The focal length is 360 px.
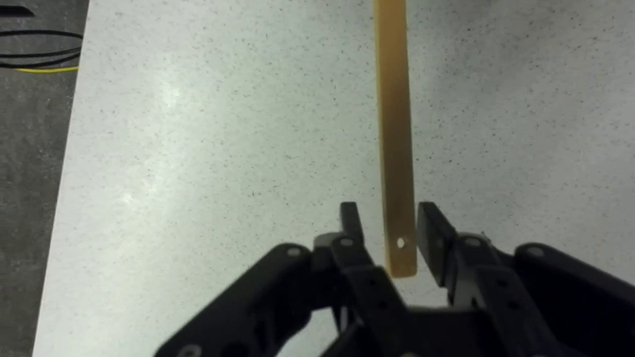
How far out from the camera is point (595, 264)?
14.30 inches

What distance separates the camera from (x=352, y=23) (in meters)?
0.270

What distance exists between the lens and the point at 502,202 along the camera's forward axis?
33.4 cm

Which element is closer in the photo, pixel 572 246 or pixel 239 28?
pixel 239 28

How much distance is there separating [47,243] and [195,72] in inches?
60.51

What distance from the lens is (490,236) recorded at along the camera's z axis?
13.84 inches

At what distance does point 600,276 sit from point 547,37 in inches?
9.07

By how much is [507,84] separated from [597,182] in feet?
0.430

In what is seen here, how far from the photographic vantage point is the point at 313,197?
0.335m

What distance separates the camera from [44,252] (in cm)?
145.2

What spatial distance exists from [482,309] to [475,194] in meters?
0.262

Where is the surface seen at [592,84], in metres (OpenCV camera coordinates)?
(0.215, -0.075, 0.286)

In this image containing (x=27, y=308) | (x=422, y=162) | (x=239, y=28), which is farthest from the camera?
(x=27, y=308)

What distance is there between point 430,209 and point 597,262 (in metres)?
0.315

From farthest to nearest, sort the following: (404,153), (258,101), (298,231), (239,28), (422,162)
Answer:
(298,231) > (422,162) > (258,101) > (239,28) > (404,153)

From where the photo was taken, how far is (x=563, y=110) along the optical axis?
29.6 cm

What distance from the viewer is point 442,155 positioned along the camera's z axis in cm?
31.6

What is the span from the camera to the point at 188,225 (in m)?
0.350

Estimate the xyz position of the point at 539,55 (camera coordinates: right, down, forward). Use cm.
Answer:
(16.8, -9.5, 27.8)

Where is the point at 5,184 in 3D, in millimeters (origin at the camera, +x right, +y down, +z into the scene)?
(-1135, 16, 1318)

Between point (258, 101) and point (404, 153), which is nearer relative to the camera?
point (404, 153)

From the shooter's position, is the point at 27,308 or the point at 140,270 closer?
the point at 140,270

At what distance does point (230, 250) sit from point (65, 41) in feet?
3.601
